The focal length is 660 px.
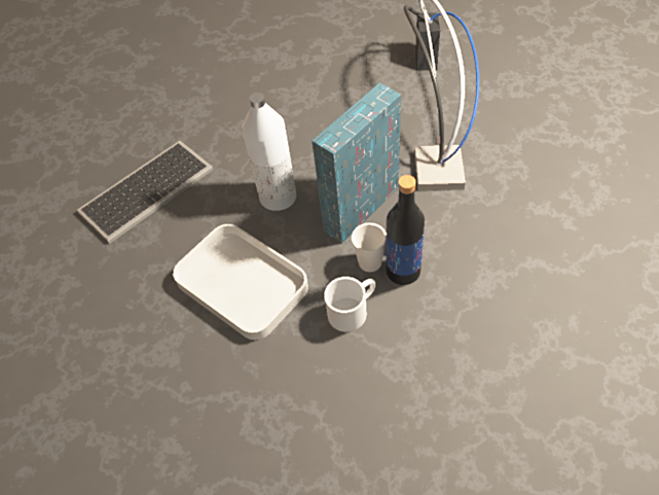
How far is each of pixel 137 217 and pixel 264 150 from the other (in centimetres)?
37.4

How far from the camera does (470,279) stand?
4.640 ft

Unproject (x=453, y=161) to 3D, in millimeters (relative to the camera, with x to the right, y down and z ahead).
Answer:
(301, -209, 1573)

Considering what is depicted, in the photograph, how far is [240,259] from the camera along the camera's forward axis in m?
1.483

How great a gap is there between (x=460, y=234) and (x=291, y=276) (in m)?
0.393

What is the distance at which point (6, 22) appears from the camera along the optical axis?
6.665 ft

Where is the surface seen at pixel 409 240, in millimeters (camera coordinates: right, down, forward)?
(157, -14, 1280)

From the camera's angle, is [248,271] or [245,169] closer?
[248,271]

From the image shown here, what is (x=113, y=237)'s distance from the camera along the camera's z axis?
1532 millimetres

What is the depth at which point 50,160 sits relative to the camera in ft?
5.572

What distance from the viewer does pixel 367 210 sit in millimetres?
1501

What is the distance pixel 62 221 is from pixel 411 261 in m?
0.829

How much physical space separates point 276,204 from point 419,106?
0.488 m

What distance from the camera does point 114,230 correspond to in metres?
1.541

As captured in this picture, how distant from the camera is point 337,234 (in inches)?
57.97

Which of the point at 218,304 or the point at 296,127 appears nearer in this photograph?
the point at 218,304
